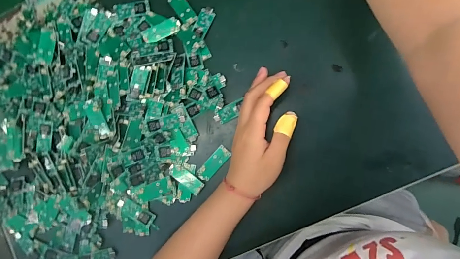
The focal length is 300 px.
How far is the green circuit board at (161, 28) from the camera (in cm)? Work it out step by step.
Opposite edges: (143, 39), (180, 21)
True span: about 5.4 cm
Apparent span = sqrt((180 - 143)^2 + (39 - 21)^2) = 41 px
Depth = focal length * true span / apparent span = 300 * 5.4 / 41 = 39.5 cm
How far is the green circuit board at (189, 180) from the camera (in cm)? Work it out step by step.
Opposite edges: (170, 166), (201, 190)
True span: about 5.0 cm
Apparent span = sqrt((201 - 170)^2 + (190 - 166)^2) = 39 px
Depth = focal length * true span / apparent span = 300 * 5.0 / 39 = 38.5 cm
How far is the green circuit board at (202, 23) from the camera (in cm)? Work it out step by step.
Opposite edges: (211, 7), (196, 35)
True span: about 4.2 cm
Apparent span = sqrt((211 - 196)^2 + (35 - 7)^2) = 32 px
Depth = focal length * true span / apparent span = 300 * 4.2 / 32 = 39.4 cm
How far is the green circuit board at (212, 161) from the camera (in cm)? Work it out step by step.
Opposite edges: (227, 149), (200, 178)
True span: about 5.2 cm
Apparent span = sqrt((227 - 200)^2 + (178 - 149)^2) = 40 px
Depth = focal length * true span / apparent span = 300 * 5.2 / 40 = 39.0 cm
